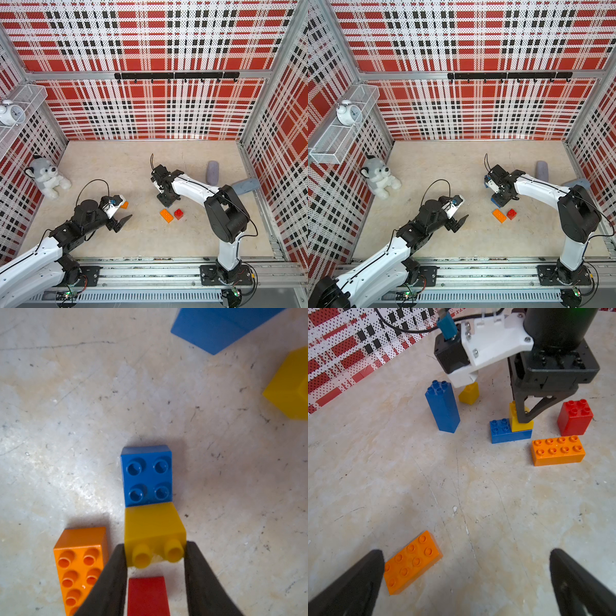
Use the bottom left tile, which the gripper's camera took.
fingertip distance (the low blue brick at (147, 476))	4.3 centimeters
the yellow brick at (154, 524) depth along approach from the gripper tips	0.7 centimeters
